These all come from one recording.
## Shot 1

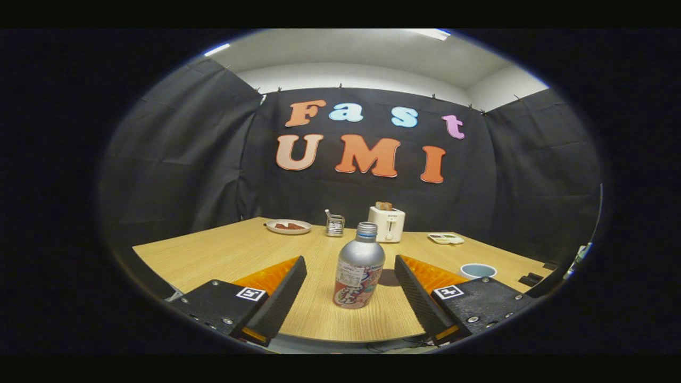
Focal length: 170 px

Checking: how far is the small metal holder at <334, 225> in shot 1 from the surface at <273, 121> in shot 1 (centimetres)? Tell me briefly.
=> roughly 81.5 centimeters
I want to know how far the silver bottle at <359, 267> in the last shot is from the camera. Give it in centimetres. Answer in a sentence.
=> The silver bottle at <359, 267> in the last shot sits about 20.8 centimeters away.
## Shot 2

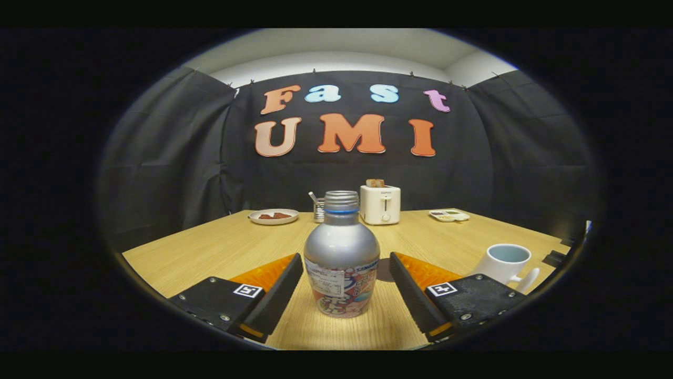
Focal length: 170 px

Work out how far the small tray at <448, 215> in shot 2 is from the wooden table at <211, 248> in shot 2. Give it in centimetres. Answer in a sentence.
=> The distance is about 77.7 centimeters.
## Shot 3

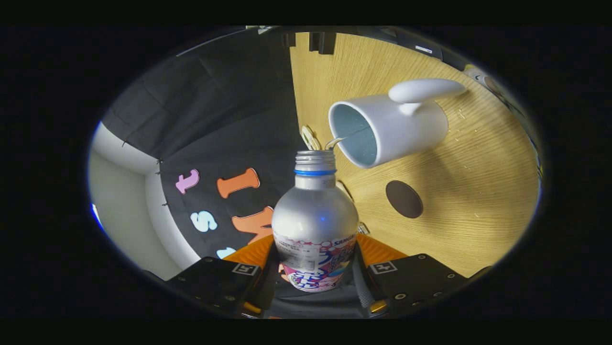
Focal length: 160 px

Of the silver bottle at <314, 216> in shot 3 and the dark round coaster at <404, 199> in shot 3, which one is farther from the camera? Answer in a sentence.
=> I think the dark round coaster.
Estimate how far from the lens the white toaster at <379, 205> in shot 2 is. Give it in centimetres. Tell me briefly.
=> 53.0 centimeters from the camera.
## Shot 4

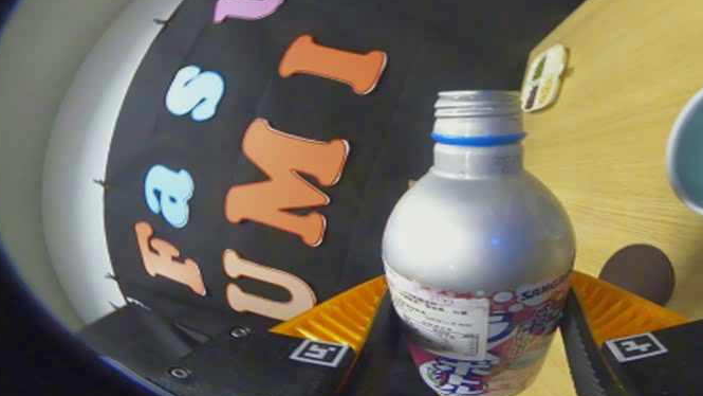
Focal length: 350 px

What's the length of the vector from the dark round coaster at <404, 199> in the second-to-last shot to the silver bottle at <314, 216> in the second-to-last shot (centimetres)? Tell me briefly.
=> Roughly 16.0 centimeters in a straight line.
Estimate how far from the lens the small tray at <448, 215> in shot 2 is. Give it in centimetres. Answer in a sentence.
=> The depth is 56.9 centimeters.
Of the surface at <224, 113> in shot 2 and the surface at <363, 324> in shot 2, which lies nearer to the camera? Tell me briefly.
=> Going with the surface at <363, 324> in shot 2.
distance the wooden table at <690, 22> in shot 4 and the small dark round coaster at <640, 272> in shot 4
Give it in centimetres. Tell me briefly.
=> About 21.0 centimeters.
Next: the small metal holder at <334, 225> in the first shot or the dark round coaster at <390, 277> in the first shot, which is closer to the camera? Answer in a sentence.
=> I'd say the dark round coaster.
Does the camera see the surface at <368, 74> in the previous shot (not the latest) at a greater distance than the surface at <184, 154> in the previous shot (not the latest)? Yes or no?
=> no
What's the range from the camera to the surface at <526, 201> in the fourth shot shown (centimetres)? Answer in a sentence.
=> The surface at <526, 201> in the fourth shot shown sits about 8.5 centimeters away.
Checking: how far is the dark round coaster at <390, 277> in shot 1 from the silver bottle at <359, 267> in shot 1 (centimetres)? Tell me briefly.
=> Just about 18.7 centimeters.
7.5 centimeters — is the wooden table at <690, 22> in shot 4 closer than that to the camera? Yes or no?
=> no
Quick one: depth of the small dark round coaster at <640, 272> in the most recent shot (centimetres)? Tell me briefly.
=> Depth: 16.5 centimeters.
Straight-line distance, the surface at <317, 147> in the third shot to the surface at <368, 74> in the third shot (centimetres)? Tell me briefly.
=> roughly 36.5 centimeters
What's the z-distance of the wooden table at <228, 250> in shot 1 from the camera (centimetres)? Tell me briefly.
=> 38.9 centimeters from the camera.
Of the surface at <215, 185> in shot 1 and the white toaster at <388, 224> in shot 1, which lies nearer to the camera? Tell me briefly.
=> The white toaster at <388, 224> in shot 1.
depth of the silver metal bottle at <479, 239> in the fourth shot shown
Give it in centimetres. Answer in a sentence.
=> I'd say 8.3 centimeters.
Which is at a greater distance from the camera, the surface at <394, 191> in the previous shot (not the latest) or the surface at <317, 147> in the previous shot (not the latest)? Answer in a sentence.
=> That's the surface at <317, 147> in the previous shot (not the latest).
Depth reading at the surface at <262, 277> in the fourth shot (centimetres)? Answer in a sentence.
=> I'd estimate 83.3 centimeters.
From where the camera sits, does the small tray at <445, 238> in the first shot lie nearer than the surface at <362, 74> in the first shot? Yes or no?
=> yes
